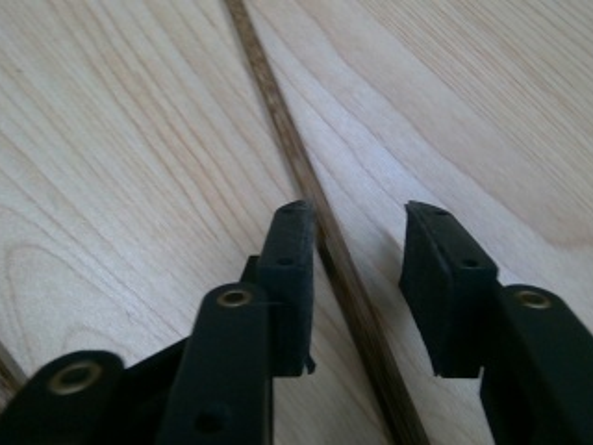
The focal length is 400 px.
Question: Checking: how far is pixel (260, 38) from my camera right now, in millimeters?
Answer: About 135 mm.

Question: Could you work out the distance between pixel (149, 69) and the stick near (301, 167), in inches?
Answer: About 2.3 in.

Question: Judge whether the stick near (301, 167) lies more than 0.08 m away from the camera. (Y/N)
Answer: Y.

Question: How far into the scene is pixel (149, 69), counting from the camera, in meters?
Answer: About 0.132 m.

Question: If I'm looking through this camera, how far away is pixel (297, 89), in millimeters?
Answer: About 128 mm.

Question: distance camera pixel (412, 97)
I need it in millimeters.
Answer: About 126 mm.

